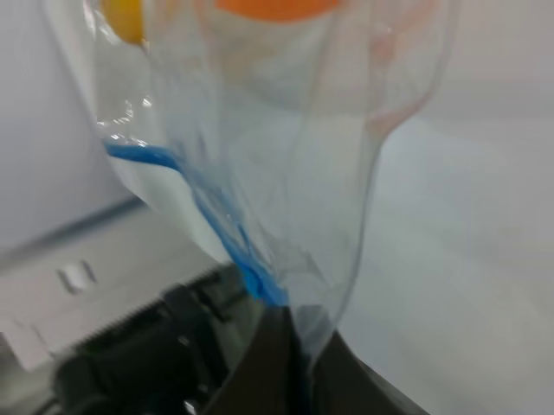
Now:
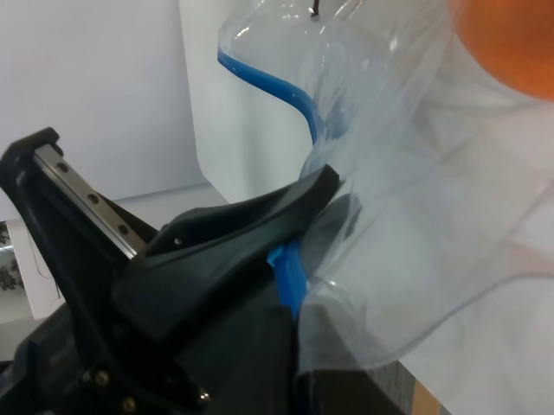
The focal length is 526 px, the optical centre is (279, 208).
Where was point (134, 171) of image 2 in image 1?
[62, 199]
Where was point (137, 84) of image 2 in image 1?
[40, 116]
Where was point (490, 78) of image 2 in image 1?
[226, 18]
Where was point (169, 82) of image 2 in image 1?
[71, 107]
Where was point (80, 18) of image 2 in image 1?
out of view
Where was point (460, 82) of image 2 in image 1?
[213, 28]
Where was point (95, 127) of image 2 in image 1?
[11, 165]
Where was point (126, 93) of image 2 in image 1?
[32, 127]
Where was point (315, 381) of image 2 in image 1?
on the gripper
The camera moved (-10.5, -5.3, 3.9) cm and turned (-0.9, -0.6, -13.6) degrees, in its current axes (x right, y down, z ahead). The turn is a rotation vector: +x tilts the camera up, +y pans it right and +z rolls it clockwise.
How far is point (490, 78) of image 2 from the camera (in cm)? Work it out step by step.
Match in image 1: (226, 18)
Lens distortion: small
With the camera's turn undone = (226, 18) rotated by (0.9, 0.6, 13.6) degrees = (279, 2)
Disparity in x = 279 − 490 = -211 px
Pixels from centre = 279 − 279 = 0 px
Depth = (focal length × move right − pixels from centre × move ahead) / disparity = (526 × (-10.5) − 0 × 3.9) / (-211) = (-5523 − 0) / (-211) = -5523 / (-211) = 26.2 cm
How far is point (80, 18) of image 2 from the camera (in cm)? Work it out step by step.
Match in image 1: out of view, so can't triangulate
Depth by eye ≈ 70.6 cm
